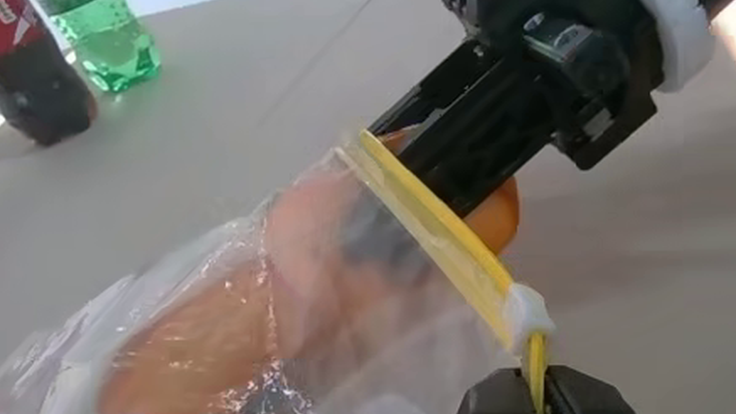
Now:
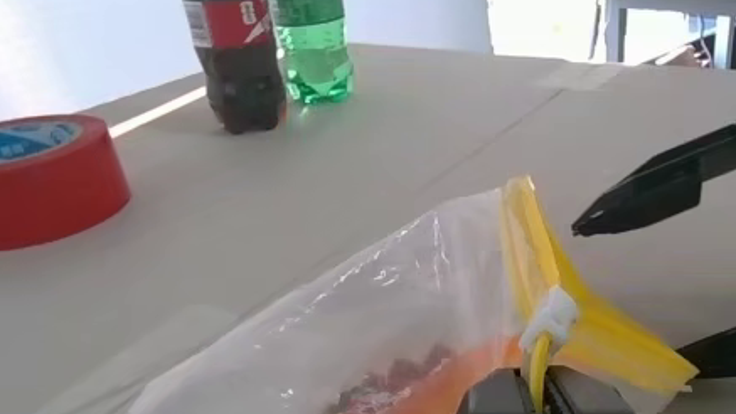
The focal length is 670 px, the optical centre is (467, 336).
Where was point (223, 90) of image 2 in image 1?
[14, 103]
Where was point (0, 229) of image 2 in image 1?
out of view
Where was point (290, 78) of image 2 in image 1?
[90, 70]
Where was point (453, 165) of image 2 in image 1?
[276, 106]
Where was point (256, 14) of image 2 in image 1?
[13, 9]
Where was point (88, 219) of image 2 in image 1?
out of view
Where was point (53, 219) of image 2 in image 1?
out of view
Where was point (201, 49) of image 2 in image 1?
out of view
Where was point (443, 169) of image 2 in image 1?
[266, 113]
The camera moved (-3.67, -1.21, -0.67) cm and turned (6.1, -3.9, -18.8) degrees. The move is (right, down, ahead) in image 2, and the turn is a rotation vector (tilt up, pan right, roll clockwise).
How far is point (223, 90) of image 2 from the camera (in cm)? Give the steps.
Same point in image 1: (14, 103)
Lens distortion: too large to triangulate
Depth ≈ 51.2 cm
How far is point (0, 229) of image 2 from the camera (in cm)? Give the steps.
Same point in image 1: out of view, so can't triangulate
Depth ≈ 38.2 cm
